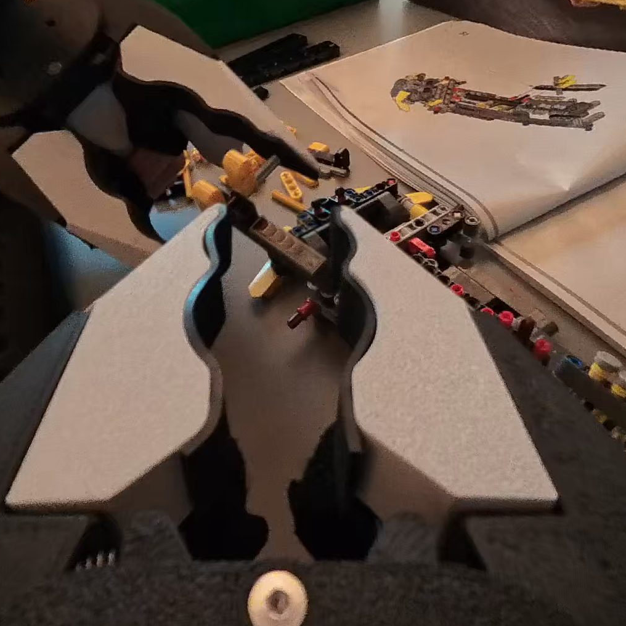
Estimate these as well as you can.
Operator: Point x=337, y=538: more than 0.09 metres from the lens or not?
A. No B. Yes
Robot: B
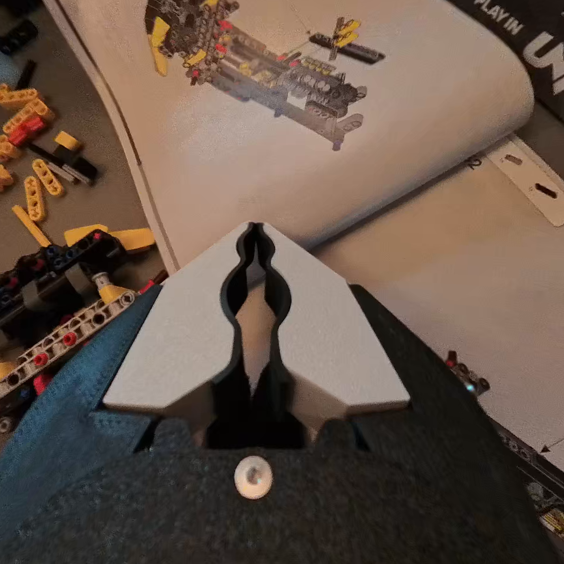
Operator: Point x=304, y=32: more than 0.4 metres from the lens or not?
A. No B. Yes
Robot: A
